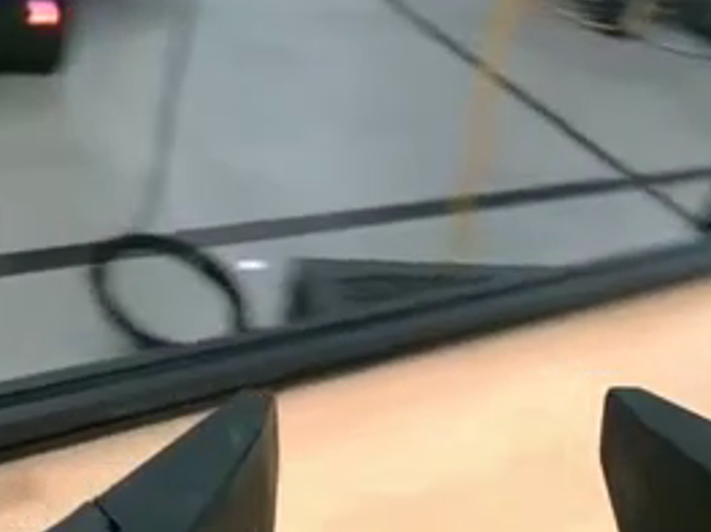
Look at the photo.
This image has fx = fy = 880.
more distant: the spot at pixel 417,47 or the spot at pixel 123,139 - the spot at pixel 417,47
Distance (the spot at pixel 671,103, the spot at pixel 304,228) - 6.8 feet
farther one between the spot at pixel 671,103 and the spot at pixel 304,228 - the spot at pixel 671,103
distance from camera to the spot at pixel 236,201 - 6.7 feet
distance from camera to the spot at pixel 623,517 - 0.3 feet
